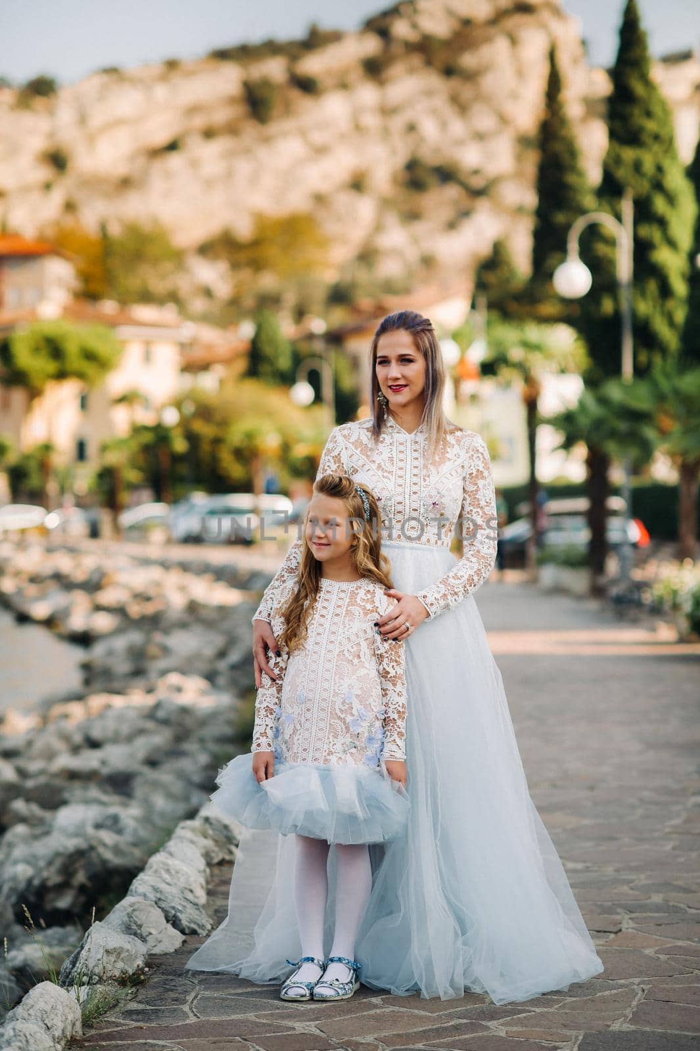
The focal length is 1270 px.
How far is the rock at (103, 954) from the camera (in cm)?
414.8
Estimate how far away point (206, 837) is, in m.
6.000
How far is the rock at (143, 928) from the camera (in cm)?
455.1
